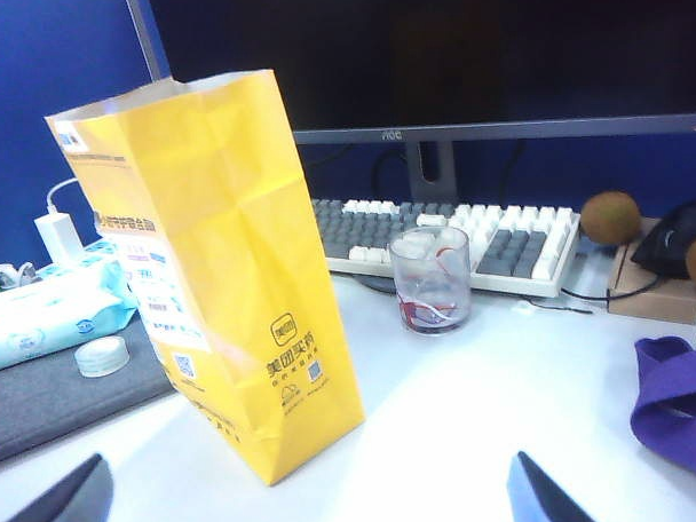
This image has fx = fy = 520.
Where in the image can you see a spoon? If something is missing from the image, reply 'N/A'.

N/A

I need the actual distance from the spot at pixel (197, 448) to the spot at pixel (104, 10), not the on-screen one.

73.4 cm

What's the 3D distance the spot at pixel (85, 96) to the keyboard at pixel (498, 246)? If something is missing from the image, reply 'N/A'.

67.6 cm

